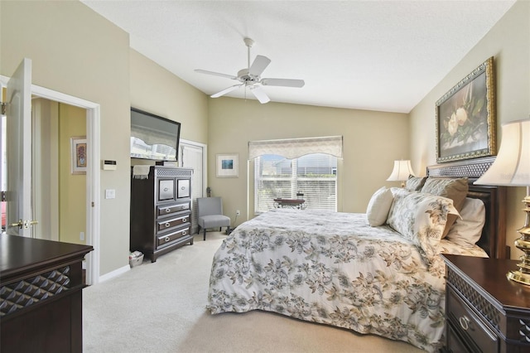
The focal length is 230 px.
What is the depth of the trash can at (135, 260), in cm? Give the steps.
Edges: (135, 250), (135, 266)
True size ≈ 22.6 cm
Apparent size = 266 − 250 = 16 px
Depth = focal length × true size ÷ apparent size = 230 × 22.6 ÷ 16 = 324.9 cm
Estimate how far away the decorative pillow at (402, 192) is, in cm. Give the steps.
Edges: (391, 192), (412, 192)
True size ≈ 22.0 cm
Apparent size = 412 − 391 = 21 px
Depth = focal length × true size ÷ apparent size = 230 × 22.0 ÷ 21 = 241.0 cm
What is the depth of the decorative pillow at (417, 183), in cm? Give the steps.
Edges: (405, 188), (427, 177)
True size ≈ 29.0 cm
Apparent size = √((427 − 405)² + (188 − 177)²) = 25 px
Depth = focal length × true size ÷ apparent size = 230 × 29.0 ÷ 25 = 266.8 cm
